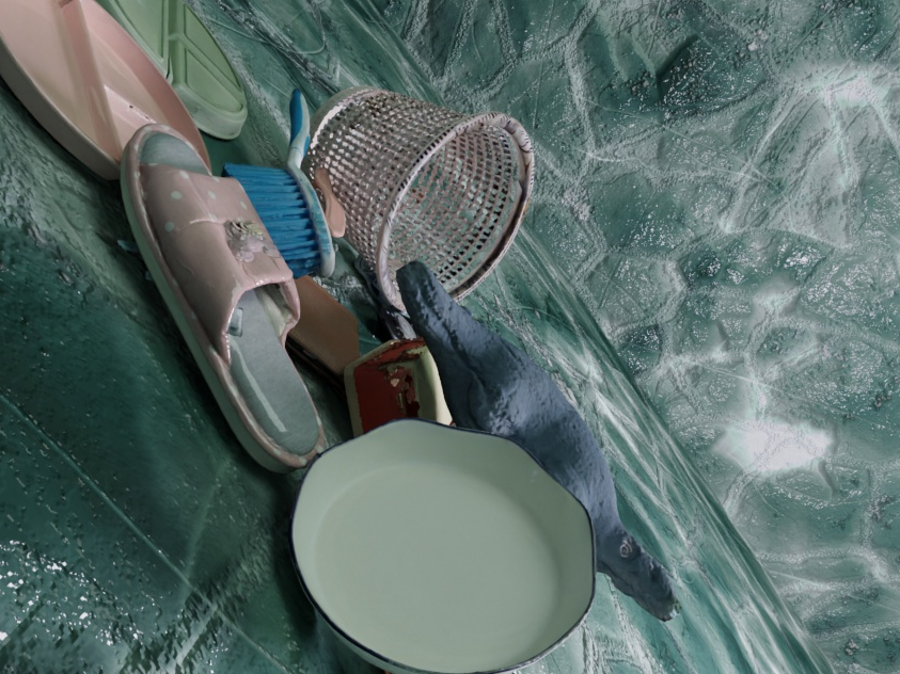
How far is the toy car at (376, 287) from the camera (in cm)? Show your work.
Edge pixels: (354, 260), (407, 316)
Physical size ≈ 8.8 cm
Size in the image = √((407 − 354)² + (316 − 260)²) = 77 px
Focal length ≈ 980 px
Distance from the camera = focal length × physical size / size in the image = 980 × 8.8 / 77 = 112.0 cm
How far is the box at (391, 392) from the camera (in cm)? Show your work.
Edge pixels: (346, 395), (440, 379)
Physical size ≈ 8.5 cm
Size in the image = √((440 − 346)² + (395 − 379)²) = 95 px
Distance from the camera = focal length × physical size / size in the image = 980 × 8.5 / 95 = 87.7 cm
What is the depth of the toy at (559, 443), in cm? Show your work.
Edge pixels: (406, 306), (670, 580)
Physical size ≈ 31.4 cm
Size in the image = √((670 − 406)² + (580 − 306)²) = 380 px
Distance from the camera = focal length × physical size / size in the image = 980 × 31.4 / 380 = 81.0 cm
